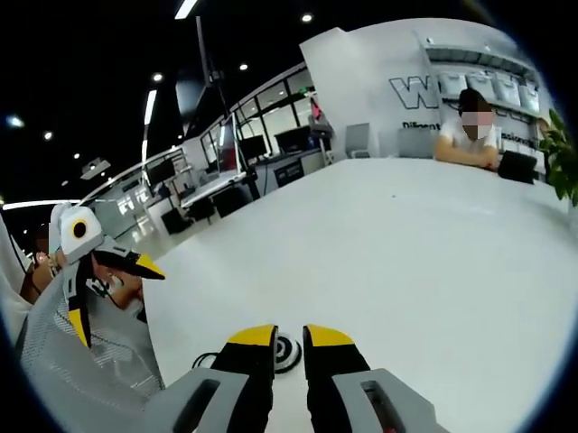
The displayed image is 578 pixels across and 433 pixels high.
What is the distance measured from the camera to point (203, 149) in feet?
16.07

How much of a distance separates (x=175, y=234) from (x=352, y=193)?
12.342 ft

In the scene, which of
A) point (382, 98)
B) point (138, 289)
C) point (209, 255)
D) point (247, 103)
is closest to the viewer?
point (209, 255)

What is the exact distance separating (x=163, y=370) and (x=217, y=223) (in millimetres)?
520

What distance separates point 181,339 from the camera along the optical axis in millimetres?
205

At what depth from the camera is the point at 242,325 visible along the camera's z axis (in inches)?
8.54

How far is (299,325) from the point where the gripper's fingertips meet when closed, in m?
0.09

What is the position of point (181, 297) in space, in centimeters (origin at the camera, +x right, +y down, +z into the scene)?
(-20.1, 12.0, 29.4)

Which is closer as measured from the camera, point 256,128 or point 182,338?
point 182,338

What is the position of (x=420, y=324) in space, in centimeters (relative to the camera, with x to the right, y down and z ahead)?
(13.6, 9.7, 15.0)

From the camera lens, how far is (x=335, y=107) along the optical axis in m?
2.11

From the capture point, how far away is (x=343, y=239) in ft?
1.10

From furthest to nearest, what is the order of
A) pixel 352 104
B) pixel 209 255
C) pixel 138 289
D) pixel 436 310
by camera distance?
1. pixel 352 104
2. pixel 138 289
3. pixel 209 255
4. pixel 436 310

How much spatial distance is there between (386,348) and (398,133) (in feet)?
8.22

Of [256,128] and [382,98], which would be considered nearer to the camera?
[382,98]

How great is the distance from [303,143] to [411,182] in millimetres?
2466

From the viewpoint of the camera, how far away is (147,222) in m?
3.85

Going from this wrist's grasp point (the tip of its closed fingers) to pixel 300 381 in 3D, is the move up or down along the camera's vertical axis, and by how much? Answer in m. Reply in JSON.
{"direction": "down", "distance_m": 0.078}

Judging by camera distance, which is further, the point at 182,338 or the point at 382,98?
the point at 382,98

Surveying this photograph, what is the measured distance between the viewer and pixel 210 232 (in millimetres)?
556

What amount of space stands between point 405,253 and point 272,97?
430.8 cm

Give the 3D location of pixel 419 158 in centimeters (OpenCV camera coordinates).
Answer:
(158.0, -90.5, 183.0)

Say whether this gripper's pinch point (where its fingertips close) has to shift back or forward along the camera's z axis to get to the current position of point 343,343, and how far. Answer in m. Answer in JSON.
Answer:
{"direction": "back", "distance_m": 0.048}

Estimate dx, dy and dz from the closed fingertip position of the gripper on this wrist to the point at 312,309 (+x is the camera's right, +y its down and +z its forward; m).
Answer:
(0.022, 0.032, 0.091)

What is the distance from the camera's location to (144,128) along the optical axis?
277.2cm

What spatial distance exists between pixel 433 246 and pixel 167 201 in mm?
4172

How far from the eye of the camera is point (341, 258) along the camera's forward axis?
0.950 ft
